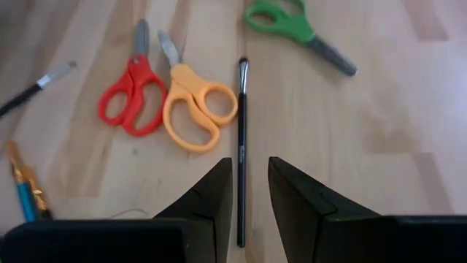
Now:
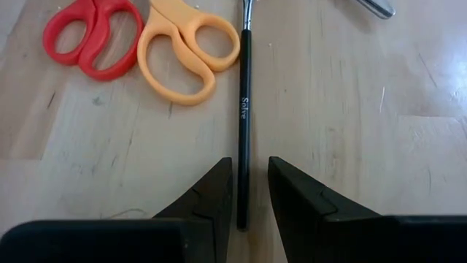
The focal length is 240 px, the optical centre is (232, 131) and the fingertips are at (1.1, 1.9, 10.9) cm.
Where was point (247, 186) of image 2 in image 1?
[244, 213]
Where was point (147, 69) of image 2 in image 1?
[170, 127]
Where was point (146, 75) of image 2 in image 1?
[169, 131]
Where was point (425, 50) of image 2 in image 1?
[384, 101]
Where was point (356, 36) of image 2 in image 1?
[328, 92]
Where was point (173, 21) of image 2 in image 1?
[188, 89]
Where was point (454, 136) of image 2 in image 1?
[411, 169]
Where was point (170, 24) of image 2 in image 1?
[186, 92]
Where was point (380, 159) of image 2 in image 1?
[350, 189]
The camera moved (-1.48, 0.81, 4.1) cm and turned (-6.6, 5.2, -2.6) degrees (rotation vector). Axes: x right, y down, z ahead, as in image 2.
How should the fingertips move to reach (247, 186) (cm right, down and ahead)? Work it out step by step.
In image 1: (244, 213)
Lens distortion: small
Without the rotation = (244, 213) rotated by (6.6, -5.2, 2.6) degrees = (219, 183)
Disparity in x = 219 - 247 = -28 px
Pixels from centre = 219 - 232 = -13 px
Depth = (focal length * move right - pixels from centre * move ahead) / disparity = (240 * (-1.48) - (-13) * 4.1) / (-28) = (-355.2 - (-53.3)) / (-28) = -301.9 / (-28) = 10.8 cm
Right of the camera = (x - centre x) * depth / focal length = (247 - 232) * 10.8 / 240 = 0.7 cm
Down from the camera = (y - centre y) * depth / focal length = (186 - 131) * 10.8 / 240 = 2.5 cm
From the fingertips = (right, down, depth) - fingertips = (0.7, 2.5, 10.8) - (1.1, 1.9, 10.9) = (-0.4, 0.6, -0.1) cm
Would closing now pinch that exact spot? yes
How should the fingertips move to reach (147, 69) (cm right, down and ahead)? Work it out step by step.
In image 1: (170, 127)
Lens distortion: small
Without the rotation = (170, 127) rotated by (6.6, -5.2, 2.6) degrees = (146, 95)
Disparity in y = 95 - 69 = 26 px
Pixels from centre = 95 - 131 = -36 px
Depth = (focal length * move down - pixels from centre * move ahead) / disparity = (240 * 0.81 - (-36) * 4.1) / 26 = (194.4 - (-147.6)) / 26 = 342 / 26 = 13.2 cm
Right of the camera = (x - centre x) * depth / focal length = (147 - 232) * 13.2 / 240 = -4.7 cm
Down from the camera = (y - centre y) * depth / focal length = (69 - 131) * 13.2 / 240 = -3.4 cm
From the fingertips = (right, down, depth) - fingertips = (-4.7, -3.4, 13.2) - (1.1, 1.9, 10.9) = (-5.8, -5.3, 2.3) cm
Would closing now pinch that exact spot? no
